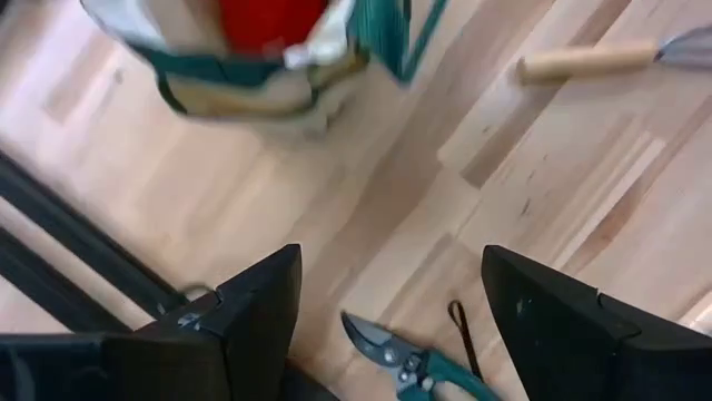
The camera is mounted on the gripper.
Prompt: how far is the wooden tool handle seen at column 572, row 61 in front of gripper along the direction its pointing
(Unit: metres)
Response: 0.173m in the pointing direction.

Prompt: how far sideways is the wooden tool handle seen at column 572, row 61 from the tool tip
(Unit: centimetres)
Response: 13.9cm right.

